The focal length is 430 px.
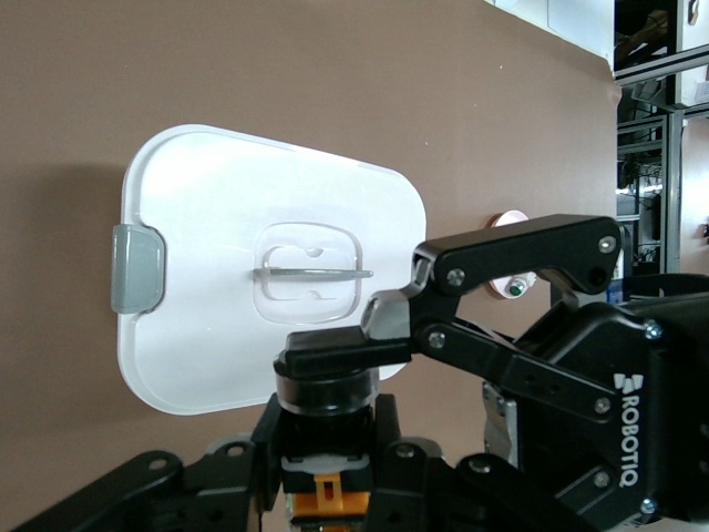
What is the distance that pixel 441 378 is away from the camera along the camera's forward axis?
782 mm

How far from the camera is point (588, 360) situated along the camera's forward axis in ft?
0.435

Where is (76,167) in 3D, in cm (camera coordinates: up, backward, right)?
(10.0, -41.5, -27.4)

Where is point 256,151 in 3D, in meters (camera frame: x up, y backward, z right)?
(0.103, -0.370, -0.088)

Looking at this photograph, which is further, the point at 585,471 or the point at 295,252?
the point at 295,252

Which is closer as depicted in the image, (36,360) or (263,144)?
(263,144)

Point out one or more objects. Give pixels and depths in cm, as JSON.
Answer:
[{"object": "orange switch", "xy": [329, 498], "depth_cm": 13.1}]

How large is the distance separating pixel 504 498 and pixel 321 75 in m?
0.595

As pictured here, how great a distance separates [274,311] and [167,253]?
0.106 metres

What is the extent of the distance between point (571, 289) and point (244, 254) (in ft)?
0.927

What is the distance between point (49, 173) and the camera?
1.315 feet

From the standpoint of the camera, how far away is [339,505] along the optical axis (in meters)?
0.130

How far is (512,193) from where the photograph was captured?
90.9cm

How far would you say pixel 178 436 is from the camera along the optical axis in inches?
19.21

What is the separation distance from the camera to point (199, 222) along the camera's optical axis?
342 mm

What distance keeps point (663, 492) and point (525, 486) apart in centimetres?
7.1

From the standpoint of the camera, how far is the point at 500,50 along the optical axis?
861 mm

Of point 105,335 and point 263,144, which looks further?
point 105,335
